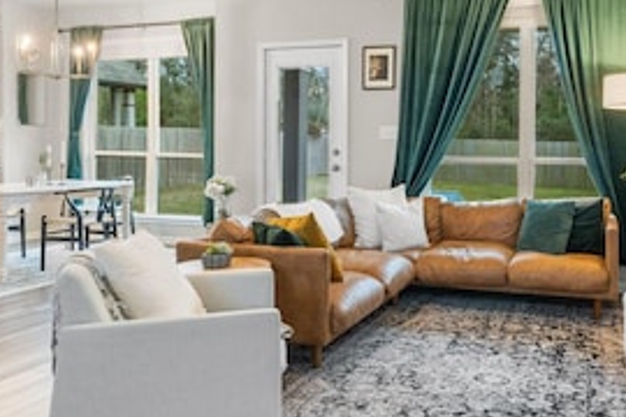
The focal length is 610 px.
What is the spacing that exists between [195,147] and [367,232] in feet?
10.6

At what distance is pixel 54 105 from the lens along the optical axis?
7865mm

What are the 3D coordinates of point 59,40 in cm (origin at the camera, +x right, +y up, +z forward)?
(-286, 200, 755)

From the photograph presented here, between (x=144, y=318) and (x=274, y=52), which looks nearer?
(x=144, y=318)

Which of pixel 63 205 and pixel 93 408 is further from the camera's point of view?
pixel 63 205

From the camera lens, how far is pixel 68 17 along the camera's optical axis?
7651 millimetres

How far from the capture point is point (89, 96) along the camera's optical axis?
7.68 meters

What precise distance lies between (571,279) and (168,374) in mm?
2812

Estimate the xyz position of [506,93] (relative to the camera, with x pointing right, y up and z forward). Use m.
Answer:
(1.68, 0.99, 5.01)

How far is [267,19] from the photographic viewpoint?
19.3ft

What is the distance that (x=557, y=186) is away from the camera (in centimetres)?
490

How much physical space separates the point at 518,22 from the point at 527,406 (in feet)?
11.1

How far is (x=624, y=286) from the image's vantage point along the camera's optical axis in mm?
4554

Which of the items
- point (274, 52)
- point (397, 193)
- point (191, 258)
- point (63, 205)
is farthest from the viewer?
point (63, 205)

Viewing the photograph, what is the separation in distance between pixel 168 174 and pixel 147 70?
123cm

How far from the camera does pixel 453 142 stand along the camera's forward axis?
5.23 metres

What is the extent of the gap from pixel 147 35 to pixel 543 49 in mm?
4499

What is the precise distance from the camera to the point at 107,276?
2.24 meters

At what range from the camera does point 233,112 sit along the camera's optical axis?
617 centimetres

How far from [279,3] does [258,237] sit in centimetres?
320

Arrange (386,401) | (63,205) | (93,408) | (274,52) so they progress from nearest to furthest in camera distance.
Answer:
(93,408)
(386,401)
(274,52)
(63,205)

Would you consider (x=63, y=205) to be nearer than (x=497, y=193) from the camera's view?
No

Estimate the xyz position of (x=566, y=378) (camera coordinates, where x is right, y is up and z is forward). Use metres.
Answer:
(1.26, -0.83, 2.93)
